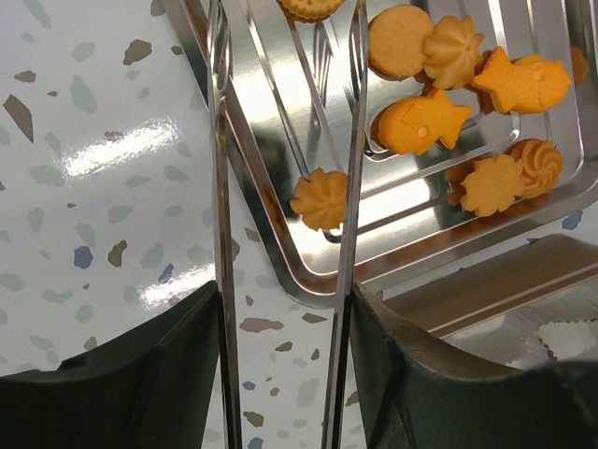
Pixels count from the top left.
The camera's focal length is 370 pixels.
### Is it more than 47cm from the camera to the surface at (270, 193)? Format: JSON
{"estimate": false}

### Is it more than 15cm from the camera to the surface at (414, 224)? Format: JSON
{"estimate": true}

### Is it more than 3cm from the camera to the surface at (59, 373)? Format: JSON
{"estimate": true}

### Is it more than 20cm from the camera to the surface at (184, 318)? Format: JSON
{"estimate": false}

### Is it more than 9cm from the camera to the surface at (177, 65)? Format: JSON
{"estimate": true}

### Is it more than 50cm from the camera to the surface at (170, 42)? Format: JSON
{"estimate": false}

